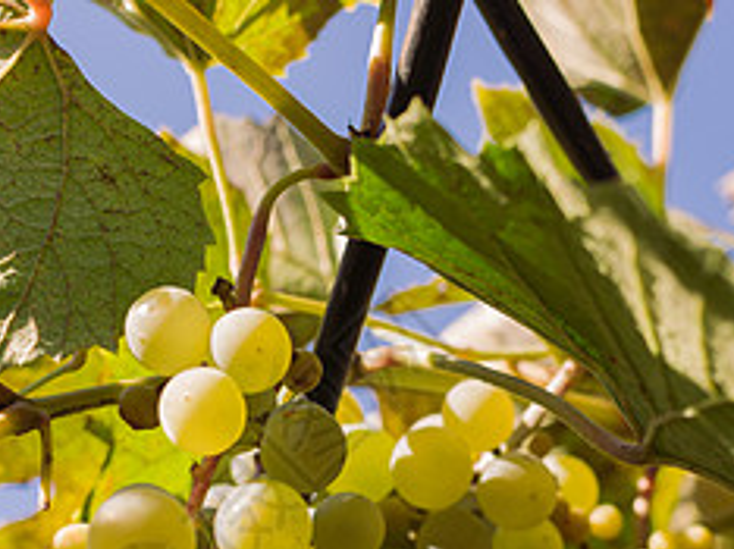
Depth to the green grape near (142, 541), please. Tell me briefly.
9.9 in.
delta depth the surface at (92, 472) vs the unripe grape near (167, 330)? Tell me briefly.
By about 3.0 in.
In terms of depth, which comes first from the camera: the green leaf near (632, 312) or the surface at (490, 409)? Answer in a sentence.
The green leaf near (632, 312) is in front.
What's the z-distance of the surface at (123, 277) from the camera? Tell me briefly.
11.3 in.
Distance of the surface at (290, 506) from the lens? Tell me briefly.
Looks like 10.3 in.
